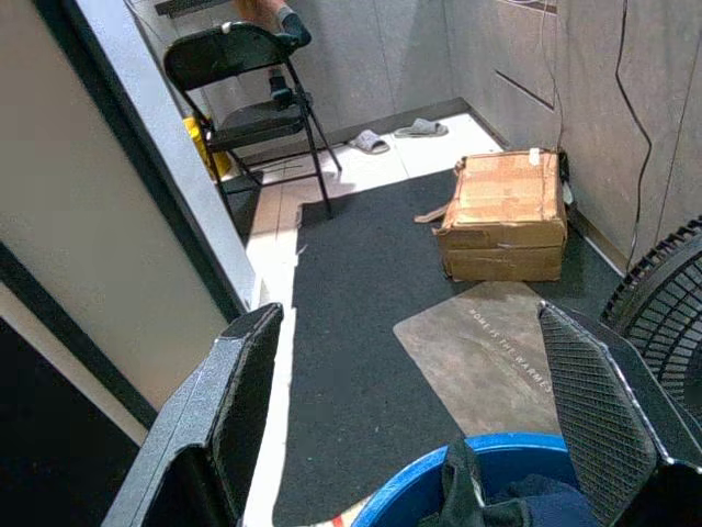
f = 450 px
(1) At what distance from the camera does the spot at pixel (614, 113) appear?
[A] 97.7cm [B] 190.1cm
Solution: [A]
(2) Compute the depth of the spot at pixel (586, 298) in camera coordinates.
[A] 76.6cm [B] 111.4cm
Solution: [B]
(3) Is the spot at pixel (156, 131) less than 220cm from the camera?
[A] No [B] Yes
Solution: [B]
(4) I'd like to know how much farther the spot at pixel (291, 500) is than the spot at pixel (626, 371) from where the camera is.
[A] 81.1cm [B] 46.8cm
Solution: [A]
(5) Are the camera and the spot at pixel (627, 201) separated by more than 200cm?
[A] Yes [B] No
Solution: [B]
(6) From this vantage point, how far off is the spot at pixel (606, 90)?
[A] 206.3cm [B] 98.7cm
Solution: [B]
